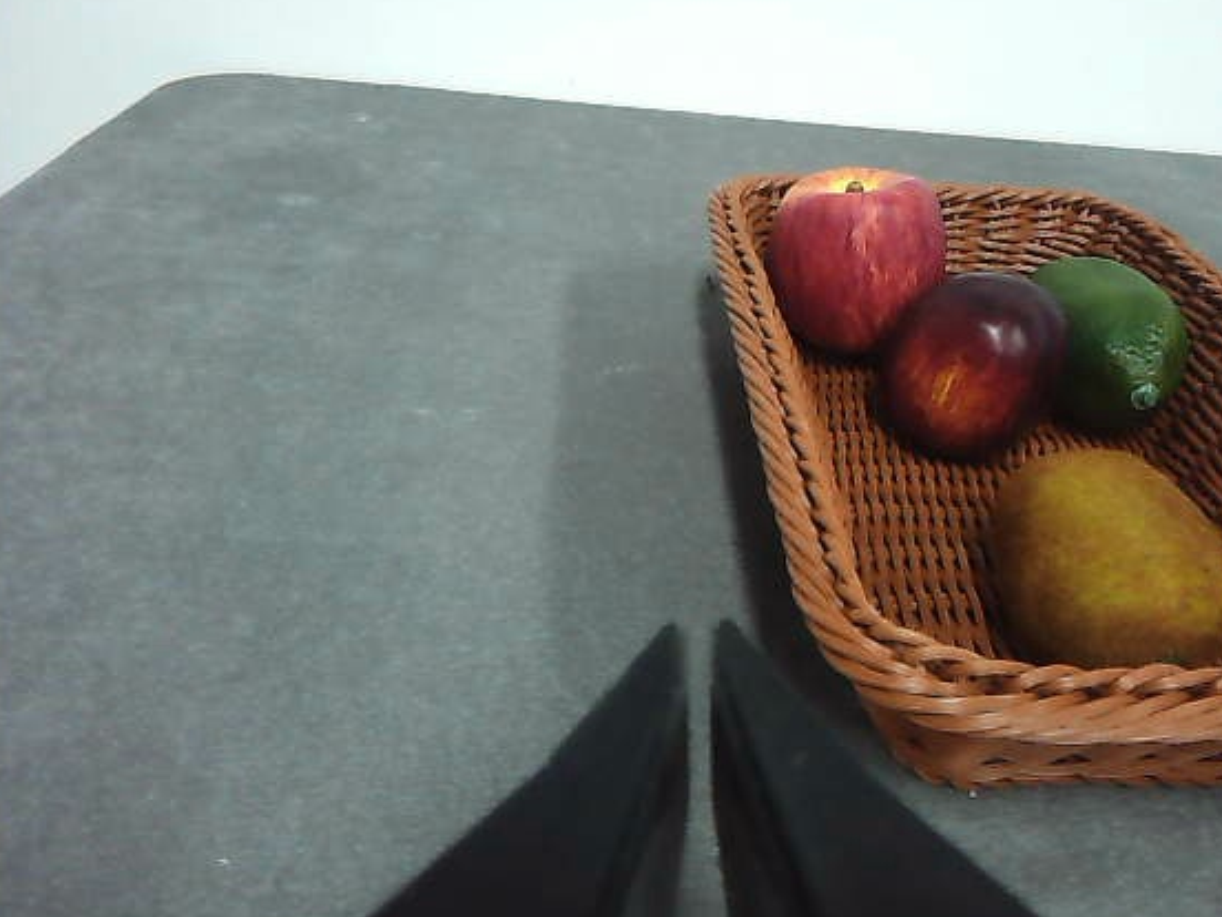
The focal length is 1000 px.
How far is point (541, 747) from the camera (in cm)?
24.6
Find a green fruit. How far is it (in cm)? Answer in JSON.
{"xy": [1130, 344], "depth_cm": 34.7}
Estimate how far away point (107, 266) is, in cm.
42.9
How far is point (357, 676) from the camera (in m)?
0.259
